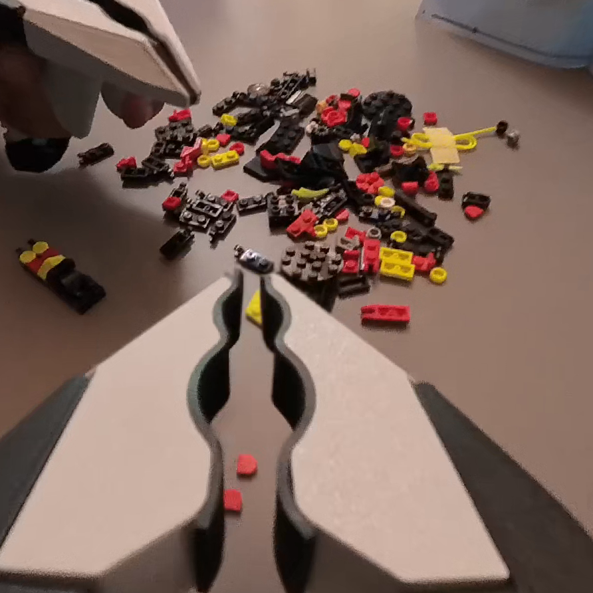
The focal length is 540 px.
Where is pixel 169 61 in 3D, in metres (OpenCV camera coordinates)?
(-0.049, -0.087, 0.201)

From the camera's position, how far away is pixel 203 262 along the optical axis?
0.279 meters

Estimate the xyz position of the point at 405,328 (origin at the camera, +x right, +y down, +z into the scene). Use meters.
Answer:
(0.050, 0.016, 0.258)

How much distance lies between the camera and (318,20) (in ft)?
1.428

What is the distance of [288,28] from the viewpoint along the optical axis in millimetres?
427

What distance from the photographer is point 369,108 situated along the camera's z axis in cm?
35.7

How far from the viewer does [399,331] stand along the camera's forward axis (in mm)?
256

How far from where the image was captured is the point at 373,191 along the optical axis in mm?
312

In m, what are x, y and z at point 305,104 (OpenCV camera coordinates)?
(0.003, -0.124, 0.358)

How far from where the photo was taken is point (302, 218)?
29.2cm

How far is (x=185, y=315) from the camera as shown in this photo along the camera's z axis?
11.0 centimetres

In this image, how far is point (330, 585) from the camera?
70 mm
